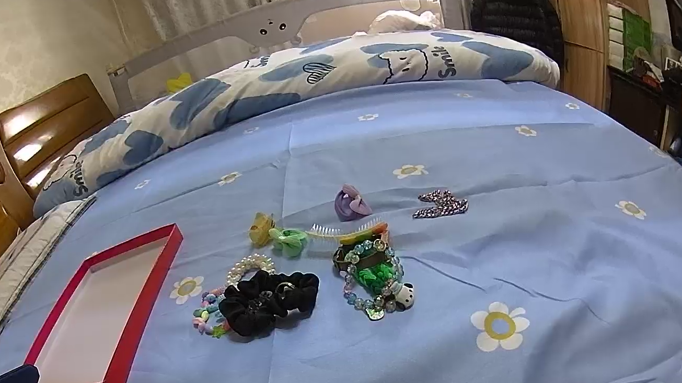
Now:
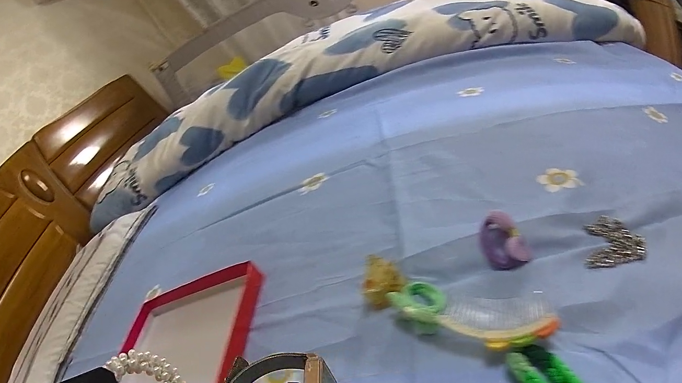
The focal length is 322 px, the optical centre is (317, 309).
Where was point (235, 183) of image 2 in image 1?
[168, 179]
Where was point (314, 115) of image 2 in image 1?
[241, 130]
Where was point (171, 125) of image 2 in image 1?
[118, 127]
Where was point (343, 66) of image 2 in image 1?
[272, 91]
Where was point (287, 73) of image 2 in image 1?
[225, 93]
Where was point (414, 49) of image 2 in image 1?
[334, 82]
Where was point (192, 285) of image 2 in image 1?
[127, 244]
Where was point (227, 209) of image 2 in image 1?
[159, 197]
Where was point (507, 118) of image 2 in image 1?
[388, 135]
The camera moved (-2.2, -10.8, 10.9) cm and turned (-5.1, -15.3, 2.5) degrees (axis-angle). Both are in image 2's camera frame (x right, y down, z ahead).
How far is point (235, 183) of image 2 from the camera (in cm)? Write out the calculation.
Same point in image 1: (168, 179)
Lens distortion: too large to triangulate
Depth by eye ≈ 60.9 cm
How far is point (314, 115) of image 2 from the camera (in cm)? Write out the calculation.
Same point in image 1: (241, 130)
Lens distortion: too large to triangulate
Depth by eye ≈ 67.1 cm
